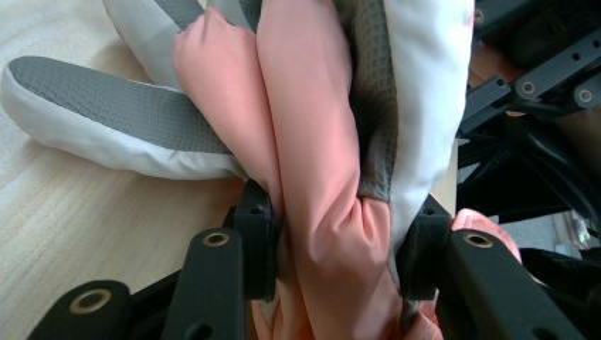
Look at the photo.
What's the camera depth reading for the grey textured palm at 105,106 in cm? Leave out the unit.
7.8

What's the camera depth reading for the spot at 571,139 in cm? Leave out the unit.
35.2

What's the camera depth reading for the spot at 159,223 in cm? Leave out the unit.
11.5

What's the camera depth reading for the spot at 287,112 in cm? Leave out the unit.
7.0

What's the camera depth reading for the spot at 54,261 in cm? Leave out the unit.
9.4

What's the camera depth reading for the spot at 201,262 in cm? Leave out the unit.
6.2

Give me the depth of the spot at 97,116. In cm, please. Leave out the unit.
7.6

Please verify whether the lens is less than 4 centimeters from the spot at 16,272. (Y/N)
N

